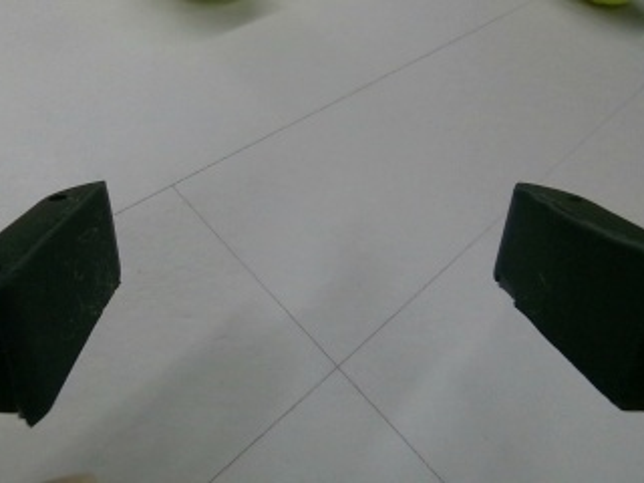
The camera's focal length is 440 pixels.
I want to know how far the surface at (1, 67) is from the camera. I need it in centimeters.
I'd estimate 18.8 centimeters.

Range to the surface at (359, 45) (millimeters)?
I'd say 244 millimeters.

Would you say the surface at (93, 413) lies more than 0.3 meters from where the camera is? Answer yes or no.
No

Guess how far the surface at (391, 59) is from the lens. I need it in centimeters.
Looks like 24.2 centimeters.

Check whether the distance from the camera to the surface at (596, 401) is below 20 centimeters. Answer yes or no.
Yes

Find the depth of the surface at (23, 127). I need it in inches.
I'd say 6.7 inches.

